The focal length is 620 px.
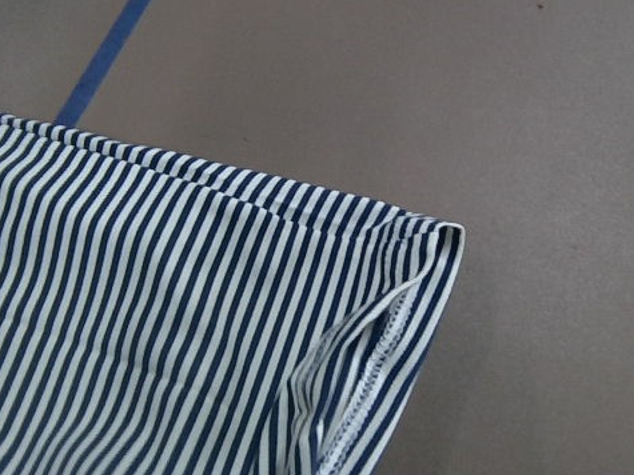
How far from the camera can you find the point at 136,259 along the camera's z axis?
240 millimetres

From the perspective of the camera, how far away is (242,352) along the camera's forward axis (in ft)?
0.74

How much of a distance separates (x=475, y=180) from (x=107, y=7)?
195 millimetres

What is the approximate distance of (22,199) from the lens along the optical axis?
0.25 metres

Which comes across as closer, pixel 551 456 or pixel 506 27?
pixel 551 456

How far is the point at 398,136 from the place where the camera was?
0.885ft

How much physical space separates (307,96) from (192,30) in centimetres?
6.7

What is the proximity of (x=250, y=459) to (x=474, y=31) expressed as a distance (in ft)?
0.71

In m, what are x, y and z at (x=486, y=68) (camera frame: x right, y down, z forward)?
(0.079, -0.079, 0.283)

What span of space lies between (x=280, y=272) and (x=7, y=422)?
0.359 feet

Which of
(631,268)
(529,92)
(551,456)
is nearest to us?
(551,456)

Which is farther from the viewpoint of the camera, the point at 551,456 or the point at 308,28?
the point at 308,28

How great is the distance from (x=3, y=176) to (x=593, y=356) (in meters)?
0.24

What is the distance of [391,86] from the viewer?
280mm

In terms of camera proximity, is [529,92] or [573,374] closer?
[573,374]

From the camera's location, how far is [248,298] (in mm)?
236

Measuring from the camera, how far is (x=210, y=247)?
24.4cm

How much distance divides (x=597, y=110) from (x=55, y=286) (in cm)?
24.1

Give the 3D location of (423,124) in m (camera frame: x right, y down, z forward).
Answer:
(0.047, -0.050, 0.272)

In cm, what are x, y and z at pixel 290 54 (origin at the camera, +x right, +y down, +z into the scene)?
(-1.2, -8.6, 28.9)

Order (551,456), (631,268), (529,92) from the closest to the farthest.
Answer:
1. (551,456)
2. (631,268)
3. (529,92)

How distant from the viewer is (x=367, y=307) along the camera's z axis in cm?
22.8

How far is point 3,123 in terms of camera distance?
0.27m
